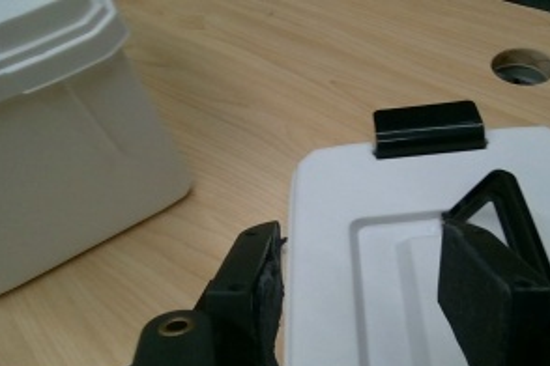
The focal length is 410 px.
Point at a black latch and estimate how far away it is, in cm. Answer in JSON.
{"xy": [427, 129], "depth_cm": 24.5}
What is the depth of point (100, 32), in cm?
18.0
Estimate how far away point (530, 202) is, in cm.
22.3
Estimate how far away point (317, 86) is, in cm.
34.6
